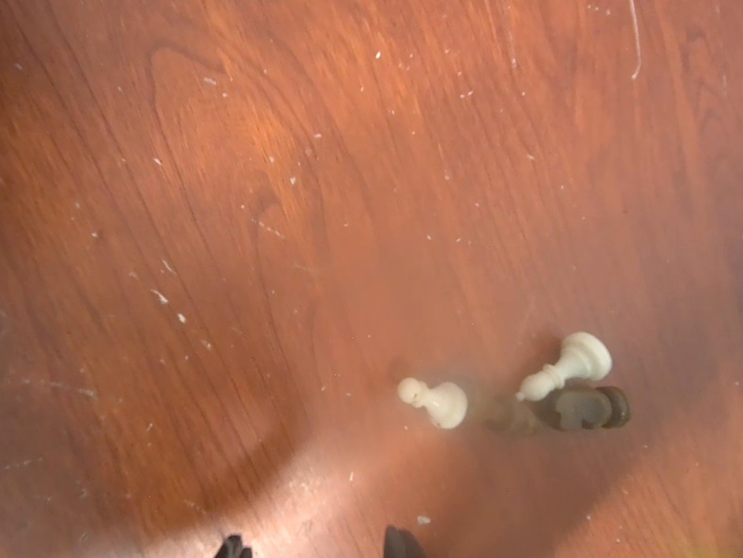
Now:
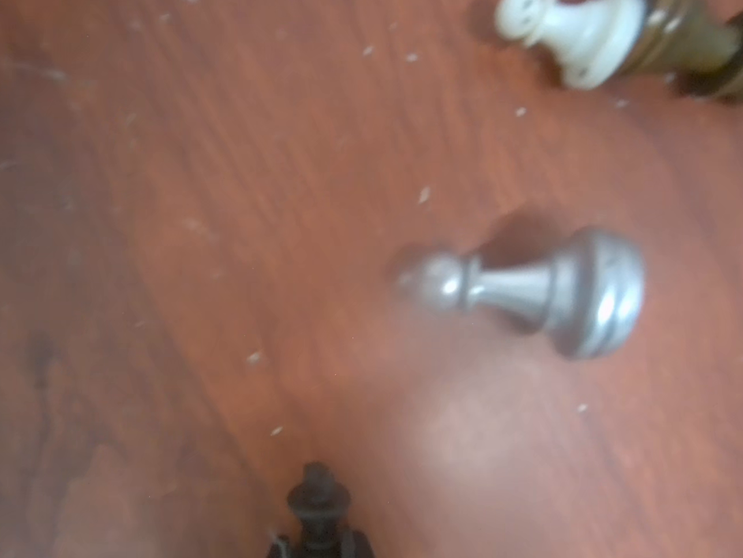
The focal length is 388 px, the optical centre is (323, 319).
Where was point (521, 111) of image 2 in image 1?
[406, 427]
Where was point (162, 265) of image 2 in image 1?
[163, 536]
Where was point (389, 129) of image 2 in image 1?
[333, 436]
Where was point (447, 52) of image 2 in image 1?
[368, 392]
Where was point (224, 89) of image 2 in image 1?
[225, 408]
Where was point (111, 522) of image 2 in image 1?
out of view
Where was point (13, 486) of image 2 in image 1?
out of view
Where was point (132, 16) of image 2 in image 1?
[160, 355]
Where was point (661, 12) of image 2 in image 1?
[472, 405]
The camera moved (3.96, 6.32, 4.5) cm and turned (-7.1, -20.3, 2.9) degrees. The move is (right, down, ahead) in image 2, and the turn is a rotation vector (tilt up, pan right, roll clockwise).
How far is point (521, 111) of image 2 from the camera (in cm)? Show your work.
Match in image 1: (406, 427)
Lens distortion: small, but non-square pixels can throw off triangulation
Depth by eye: about 8.9 cm
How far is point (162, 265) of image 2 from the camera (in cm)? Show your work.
Match in image 1: (163, 536)
Lens distortion: small, but non-square pixels can throw off triangulation
Depth by eye: about 9.8 cm
